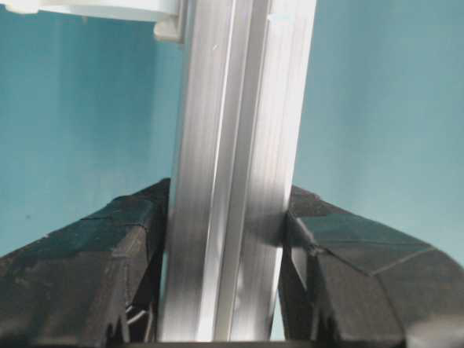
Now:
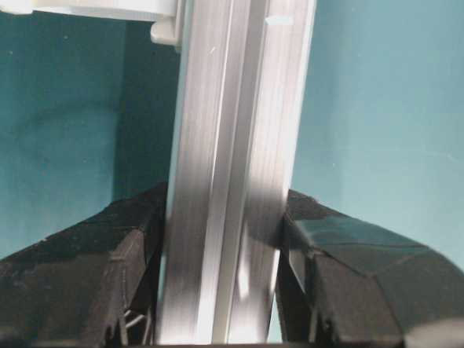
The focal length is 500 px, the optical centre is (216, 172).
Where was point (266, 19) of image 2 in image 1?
moved
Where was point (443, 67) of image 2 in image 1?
[356, 68]
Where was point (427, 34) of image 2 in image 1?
[346, 49]
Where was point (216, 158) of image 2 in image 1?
moved
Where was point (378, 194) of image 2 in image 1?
[317, 145]
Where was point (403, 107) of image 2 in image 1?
[333, 92]
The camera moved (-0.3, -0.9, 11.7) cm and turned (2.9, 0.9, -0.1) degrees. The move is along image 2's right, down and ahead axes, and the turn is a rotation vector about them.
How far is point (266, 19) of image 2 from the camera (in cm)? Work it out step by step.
In image 1: it moved, so can't triangulate
Depth by eye ≈ 11.4 cm
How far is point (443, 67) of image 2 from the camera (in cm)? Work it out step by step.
In image 1: (356, 68)
Lens distortion: small
Without the rotation = (356, 68) rotated by (-2.9, -0.9, 0.1) degrees = (346, 95)
Disparity in x = 346 - 443 = -97 px
Pixels from centre = 346 - 216 = 130 px
Depth = (focal length * move right - pixels from centre * move ahead) / disparity = (500 * (-0.3) - 130 * 11.7) / (-97) = (-150 - 1521) / (-97) = -1671 / (-97) = 17.2 cm
